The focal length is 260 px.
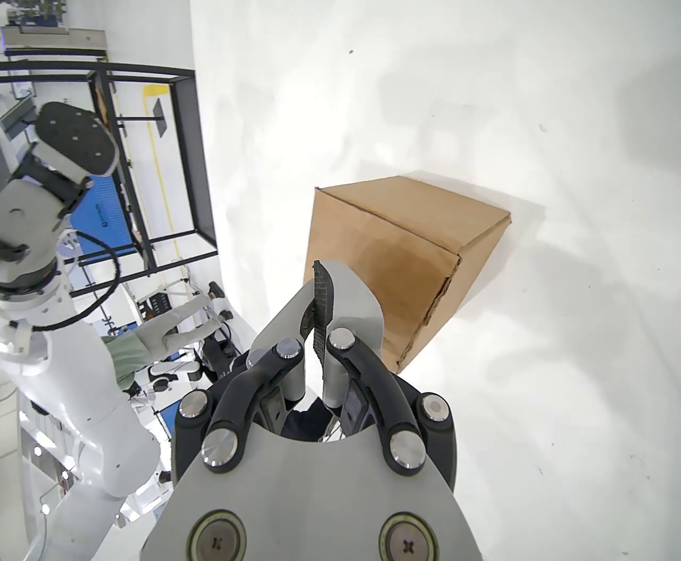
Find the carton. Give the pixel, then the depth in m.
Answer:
[393, 249], 0.115 m

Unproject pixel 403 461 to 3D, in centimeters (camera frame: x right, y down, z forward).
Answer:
(1.7, 4.3, 5.3)

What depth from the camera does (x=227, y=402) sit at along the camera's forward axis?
2.62 inches

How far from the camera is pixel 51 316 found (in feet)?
0.792

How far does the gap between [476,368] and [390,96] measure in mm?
209

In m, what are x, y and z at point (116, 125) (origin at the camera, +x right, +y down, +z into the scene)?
(-0.738, -0.499, 0.855)

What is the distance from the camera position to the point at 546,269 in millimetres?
136

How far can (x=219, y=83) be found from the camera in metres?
0.306

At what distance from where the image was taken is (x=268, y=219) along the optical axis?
334mm

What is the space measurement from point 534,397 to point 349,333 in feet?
0.551

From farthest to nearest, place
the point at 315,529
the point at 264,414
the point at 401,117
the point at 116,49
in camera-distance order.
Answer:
the point at 116,49
the point at 401,117
the point at 264,414
the point at 315,529

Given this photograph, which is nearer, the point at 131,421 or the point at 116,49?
the point at 131,421

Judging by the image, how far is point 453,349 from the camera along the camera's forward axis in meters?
0.197

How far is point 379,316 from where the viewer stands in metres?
0.094

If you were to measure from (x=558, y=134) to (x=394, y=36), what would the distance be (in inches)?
4.60

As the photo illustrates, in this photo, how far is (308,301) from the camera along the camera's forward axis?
112mm

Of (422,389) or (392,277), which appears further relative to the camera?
(422,389)

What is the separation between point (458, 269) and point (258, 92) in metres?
0.277
